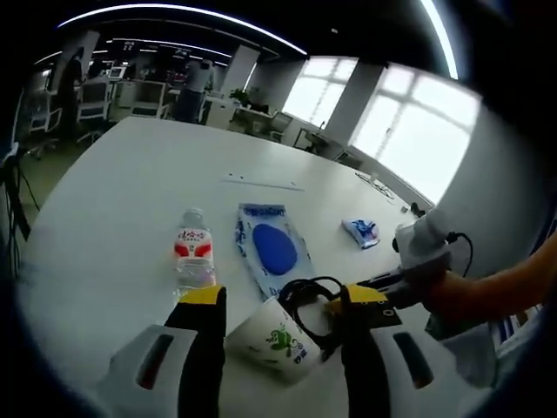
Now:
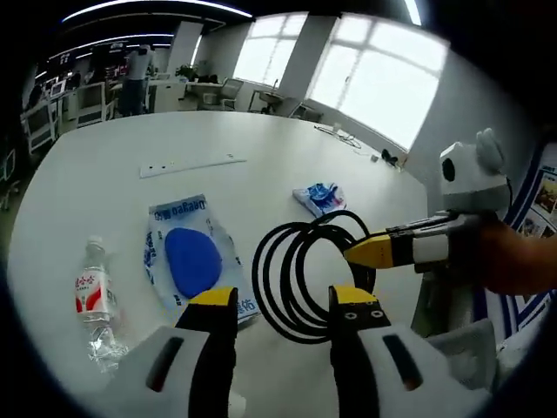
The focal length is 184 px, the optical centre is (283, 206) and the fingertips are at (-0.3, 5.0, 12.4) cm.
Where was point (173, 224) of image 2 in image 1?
[259, 220]
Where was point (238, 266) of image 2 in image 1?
[308, 260]
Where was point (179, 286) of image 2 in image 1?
[265, 263]
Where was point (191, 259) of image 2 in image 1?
[275, 247]
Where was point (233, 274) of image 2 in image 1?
[304, 265]
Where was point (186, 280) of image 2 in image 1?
[271, 261]
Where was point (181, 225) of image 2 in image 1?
[266, 222]
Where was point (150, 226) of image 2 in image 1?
[240, 217]
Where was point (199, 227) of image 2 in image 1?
[280, 227]
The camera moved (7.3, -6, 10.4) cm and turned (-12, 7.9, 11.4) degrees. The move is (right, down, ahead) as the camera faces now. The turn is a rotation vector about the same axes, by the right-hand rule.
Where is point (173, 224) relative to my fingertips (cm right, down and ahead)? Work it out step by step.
In image 1: (259, 220)
Lens distortion: too large to triangulate
Depth ≈ 24.8 cm
Right of the camera ≈ -17.0 cm
Down from the camera ≈ 2.7 cm
Offset = (right, down, depth) - fingertips = (-17.0, 2.7, 24.8) - (-0.3, 5.0, 12.4) = (-16.7, -2.3, 12.4) cm
Between the fingers? no
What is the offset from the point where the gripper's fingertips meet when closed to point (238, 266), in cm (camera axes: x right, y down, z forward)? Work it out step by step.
In image 1: (308, 260)
Lens distortion: too large to triangulate
Depth ≈ 23.5 cm
Right of the camera ≈ -6.1 cm
Down from the camera ≈ 8.0 cm
Offset = (right, down, depth) - fingertips = (-6.1, 8.0, 23.5) - (-0.3, 5.0, 12.4) = (-5.8, 3.0, 11.1) cm
Between the fingers? no
